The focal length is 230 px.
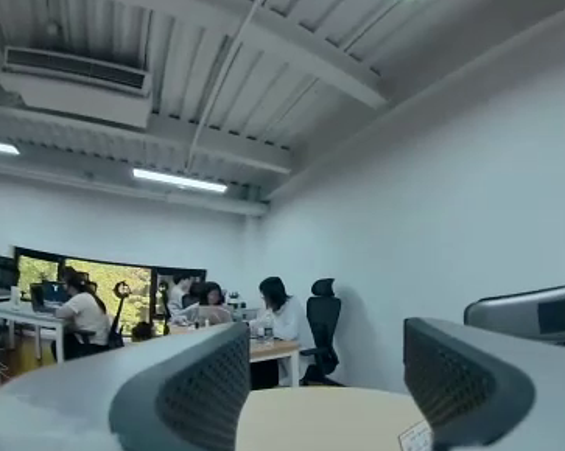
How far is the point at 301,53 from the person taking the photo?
1.341m

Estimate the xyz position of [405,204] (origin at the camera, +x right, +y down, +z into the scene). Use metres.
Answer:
(0.949, -0.155, 1.663)

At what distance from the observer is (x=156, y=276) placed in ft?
12.955

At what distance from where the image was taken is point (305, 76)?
1.897 metres

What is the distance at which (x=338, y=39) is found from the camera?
57.68 inches

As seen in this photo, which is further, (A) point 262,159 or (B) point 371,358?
(A) point 262,159

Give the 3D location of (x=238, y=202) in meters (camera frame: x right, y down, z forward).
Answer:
(-0.739, -0.373, 3.996)

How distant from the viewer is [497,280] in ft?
3.332

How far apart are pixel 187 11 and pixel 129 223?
3536mm

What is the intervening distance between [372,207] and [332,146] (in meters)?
0.848

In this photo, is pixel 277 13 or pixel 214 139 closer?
pixel 277 13

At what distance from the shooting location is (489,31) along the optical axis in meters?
0.880

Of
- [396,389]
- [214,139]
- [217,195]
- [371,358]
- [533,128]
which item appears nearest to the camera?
[533,128]

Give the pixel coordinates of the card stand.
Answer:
[417, 450]

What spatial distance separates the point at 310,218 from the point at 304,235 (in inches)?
9.38

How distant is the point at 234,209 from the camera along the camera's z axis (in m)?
3.985

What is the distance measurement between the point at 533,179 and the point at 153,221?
472.7cm

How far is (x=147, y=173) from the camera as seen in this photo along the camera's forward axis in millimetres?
2635
